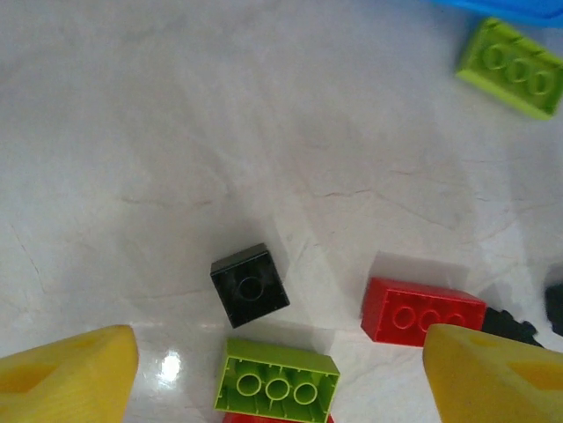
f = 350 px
(1) Of the two ends of the x-interval covering the green lego at (503,62) and the black cube at (247,281), which, left or right, is set by the black cube at (247,281)?
Solution: left
(2) Pushing the green lego at (503,62) from its left side in the image, would it travel toward the edge or the middle of the photo?
Solution: the edge
(3) Suppose the wrist-camera picture is spun 180 degrees. Of the black cube at (247,281) or the green lego at (503,62), which ends up closer to the image's bottom?
Solution: the green lego
